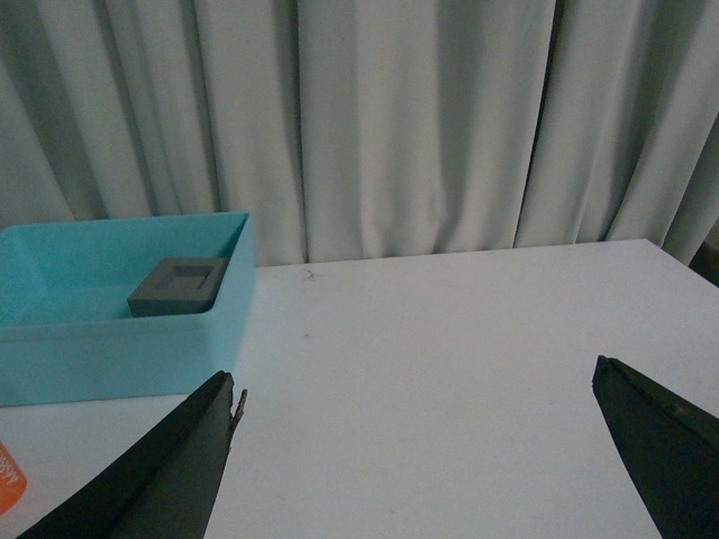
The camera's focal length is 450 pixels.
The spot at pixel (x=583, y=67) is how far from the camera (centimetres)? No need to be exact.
~55 cm
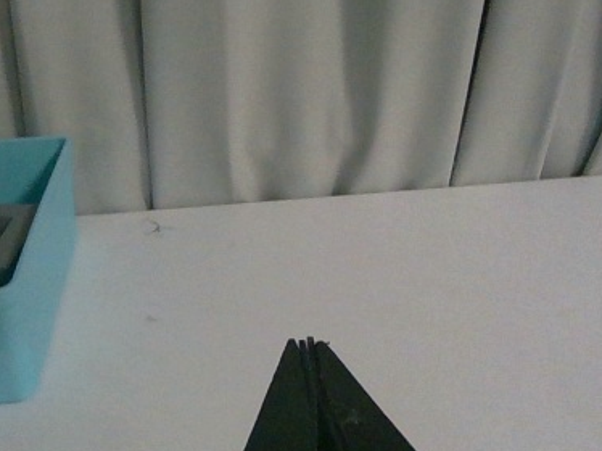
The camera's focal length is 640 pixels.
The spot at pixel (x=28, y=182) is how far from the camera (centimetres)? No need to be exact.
~58 cm
